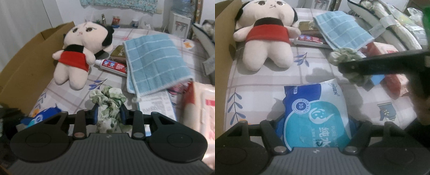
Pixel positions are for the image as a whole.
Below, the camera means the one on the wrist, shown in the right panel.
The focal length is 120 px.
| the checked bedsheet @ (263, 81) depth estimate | 20 cm |
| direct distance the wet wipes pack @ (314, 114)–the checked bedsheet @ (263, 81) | 14 cm |
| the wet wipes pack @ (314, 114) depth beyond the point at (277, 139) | 5 cm |
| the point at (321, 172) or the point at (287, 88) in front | The point at (321, 172) |
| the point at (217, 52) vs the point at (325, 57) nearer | The point at (217, 52) |
